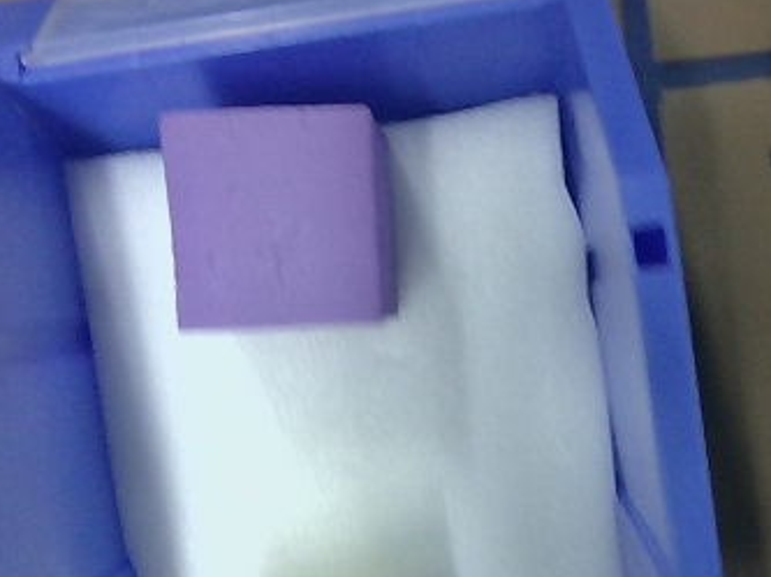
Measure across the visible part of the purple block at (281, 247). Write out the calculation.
True span ≈ 6.3 cm
Endpoints: (271, 107), (287, 327)
Span in the image = sqrt((287 - 271)^2 + (327 - 107)^2) = 221 px
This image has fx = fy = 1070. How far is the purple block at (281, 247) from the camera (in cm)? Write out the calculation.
Depth = focal length * true span / span in the image = 1070 * 6.3 / 221 = 30.5 cm
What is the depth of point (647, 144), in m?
0.269
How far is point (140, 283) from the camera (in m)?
0.367
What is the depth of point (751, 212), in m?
0.390
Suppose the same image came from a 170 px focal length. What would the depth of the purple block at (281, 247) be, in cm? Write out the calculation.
Depth = focal length * true span / span in the image = 170 * 6.3 / 221 = 4.8 cm
